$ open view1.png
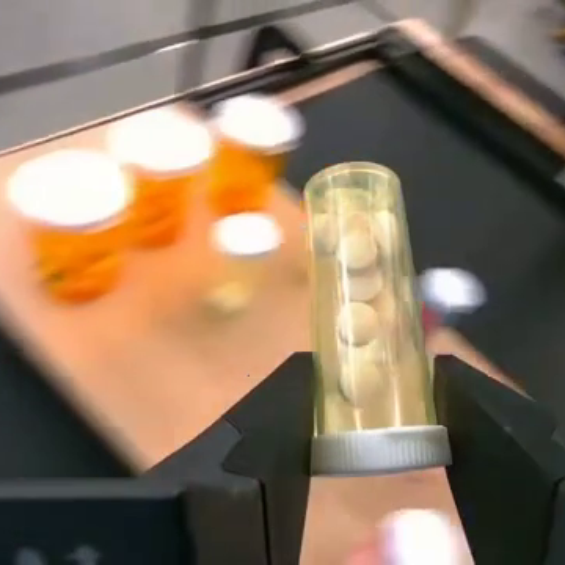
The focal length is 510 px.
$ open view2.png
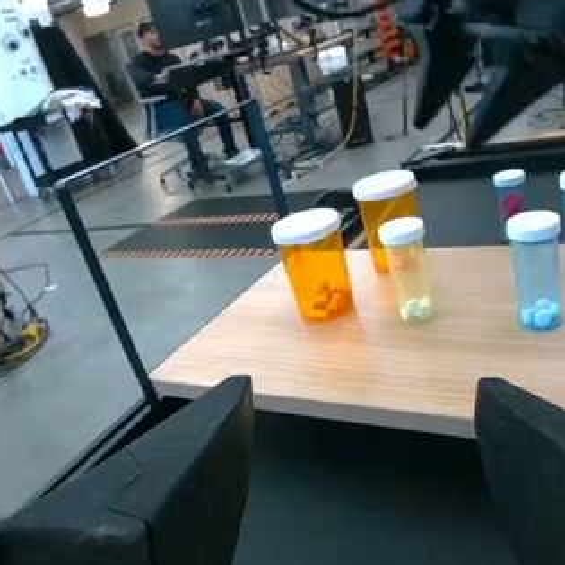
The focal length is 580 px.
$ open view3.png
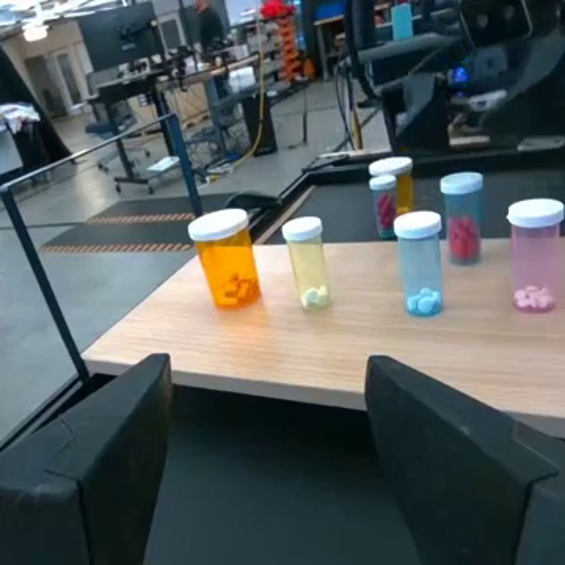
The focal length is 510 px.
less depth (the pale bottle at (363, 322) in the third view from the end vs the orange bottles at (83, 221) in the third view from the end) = pale bottle
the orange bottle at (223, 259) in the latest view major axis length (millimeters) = 75
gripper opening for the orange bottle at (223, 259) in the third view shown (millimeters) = 40
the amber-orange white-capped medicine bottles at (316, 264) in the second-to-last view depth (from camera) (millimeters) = 381
